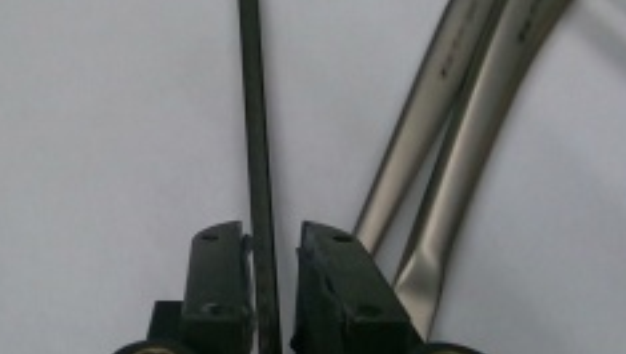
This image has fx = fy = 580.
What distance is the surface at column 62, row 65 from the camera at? 161 millimeters from the camera.
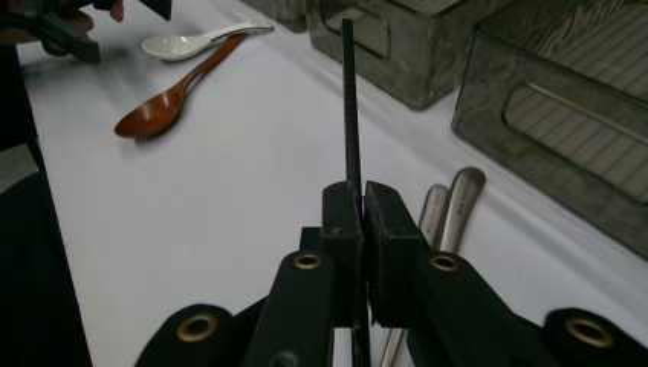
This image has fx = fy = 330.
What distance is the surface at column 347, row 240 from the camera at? 73 millimeters from the camera.
